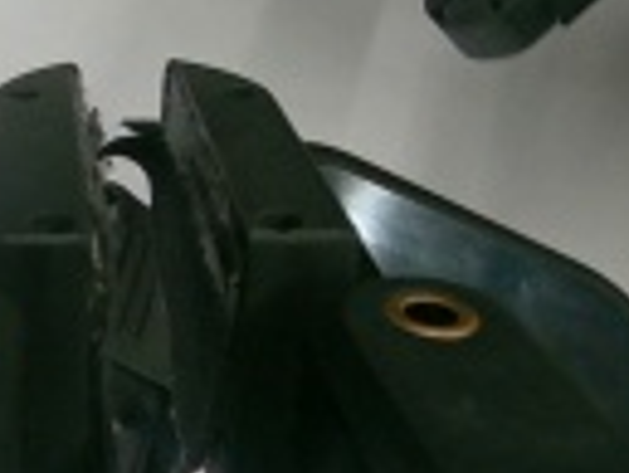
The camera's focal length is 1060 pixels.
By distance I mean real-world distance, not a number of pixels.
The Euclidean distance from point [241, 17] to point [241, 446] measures 21 centimeters.
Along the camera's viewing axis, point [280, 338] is 8 centimeters out.
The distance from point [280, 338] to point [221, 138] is 2 centimeters.
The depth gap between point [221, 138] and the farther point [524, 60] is 23 centimeters.
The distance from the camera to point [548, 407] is 7 centimeters.
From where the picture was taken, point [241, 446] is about 9 centimeters away.
